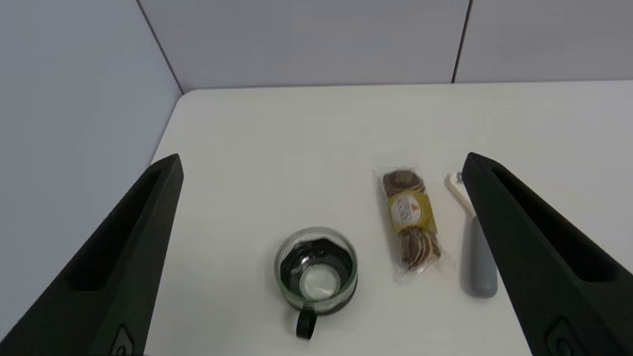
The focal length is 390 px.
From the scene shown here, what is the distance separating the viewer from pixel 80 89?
395 mm

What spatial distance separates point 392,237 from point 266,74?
11.92 inches

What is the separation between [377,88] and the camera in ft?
1.845

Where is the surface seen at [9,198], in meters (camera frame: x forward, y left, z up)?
(0.316, 0.260, -0.018)

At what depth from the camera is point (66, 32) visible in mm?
373

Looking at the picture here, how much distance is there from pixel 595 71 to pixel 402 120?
24.9 cm

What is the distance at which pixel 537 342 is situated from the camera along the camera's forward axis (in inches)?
3.47

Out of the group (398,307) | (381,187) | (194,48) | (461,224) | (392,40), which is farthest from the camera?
(194,48)

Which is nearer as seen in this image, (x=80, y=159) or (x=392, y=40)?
(x=80, y=159)

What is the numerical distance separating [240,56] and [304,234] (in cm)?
29.6

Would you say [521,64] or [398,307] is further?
[521,64]

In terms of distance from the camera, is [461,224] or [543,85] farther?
[543,85]

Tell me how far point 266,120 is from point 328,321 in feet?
0.963

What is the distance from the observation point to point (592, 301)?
7.2 cm

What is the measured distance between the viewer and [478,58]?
1.686 ft

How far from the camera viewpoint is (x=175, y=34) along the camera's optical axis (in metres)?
0.528

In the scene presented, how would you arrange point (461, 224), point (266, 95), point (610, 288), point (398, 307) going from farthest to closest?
point (266, 95)
point (461, 224)
point (398, 307)
point (610, 288)

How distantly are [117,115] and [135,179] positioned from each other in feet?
0.281

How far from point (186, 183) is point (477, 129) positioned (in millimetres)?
375

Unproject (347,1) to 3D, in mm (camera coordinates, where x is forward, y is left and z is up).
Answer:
(466, -36, 209)

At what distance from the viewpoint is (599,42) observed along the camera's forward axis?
1.570 ft

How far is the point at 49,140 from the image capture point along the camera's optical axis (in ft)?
1.165

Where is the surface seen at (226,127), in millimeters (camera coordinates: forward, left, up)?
(551, 129, 72)
